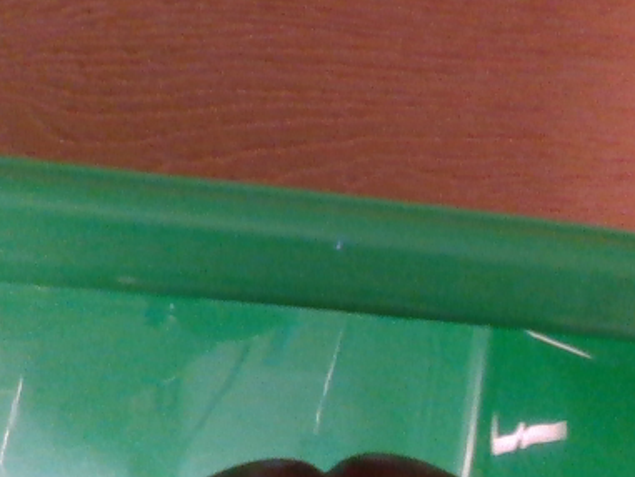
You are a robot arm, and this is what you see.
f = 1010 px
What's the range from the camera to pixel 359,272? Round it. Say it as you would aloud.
Twelve centimetres
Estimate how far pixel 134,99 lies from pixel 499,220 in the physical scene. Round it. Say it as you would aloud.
Thirteen centimetres
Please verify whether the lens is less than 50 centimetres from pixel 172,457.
Yes
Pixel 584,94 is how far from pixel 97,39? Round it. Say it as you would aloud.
Twelve centimetres
